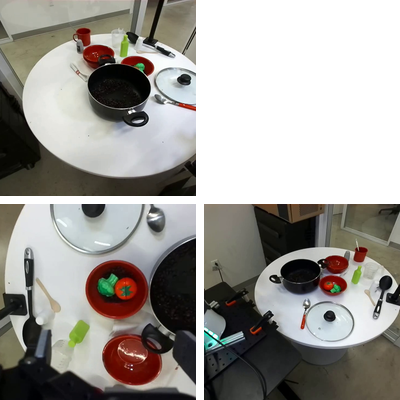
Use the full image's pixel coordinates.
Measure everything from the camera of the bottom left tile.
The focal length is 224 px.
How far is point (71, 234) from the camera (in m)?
0.638
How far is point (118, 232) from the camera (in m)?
0.596
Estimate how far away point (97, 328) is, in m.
0.723
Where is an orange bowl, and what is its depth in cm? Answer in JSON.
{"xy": [118, 312], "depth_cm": 63.3}
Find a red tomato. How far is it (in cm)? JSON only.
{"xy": [125, 288], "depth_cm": 58.6}
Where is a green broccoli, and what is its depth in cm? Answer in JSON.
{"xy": [106, 286], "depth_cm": 61.1}
